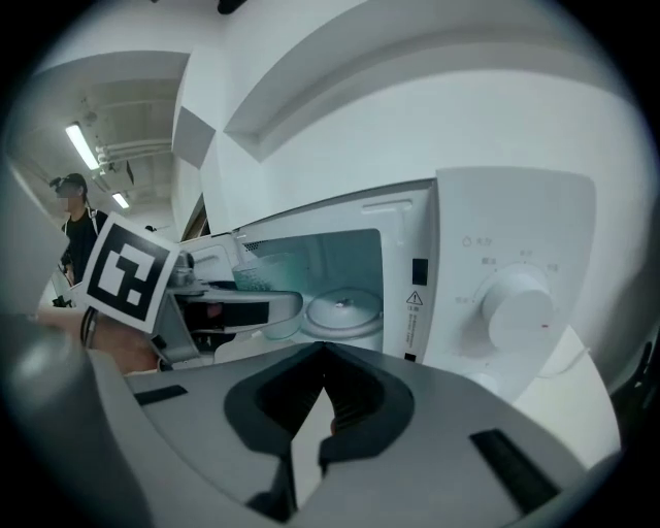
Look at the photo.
sensor-to-cup at column 259, row 277 distance	15 cm
distance from camera to the surface at column 419, row 302	12 cm
the surface at column 419, row 160 z distance from camera	28 cm
the surface at column 349, row 161 distance to camera	38 cm
the surface at column 191, row 232 z-depth	215 cm
the surface at column 447, row 286 vs the surface at column 323, row 406 farther	the surface at column 323, row 406
line length the cup at column 259, row 277 to the surface at column 447, row 286	15 cm
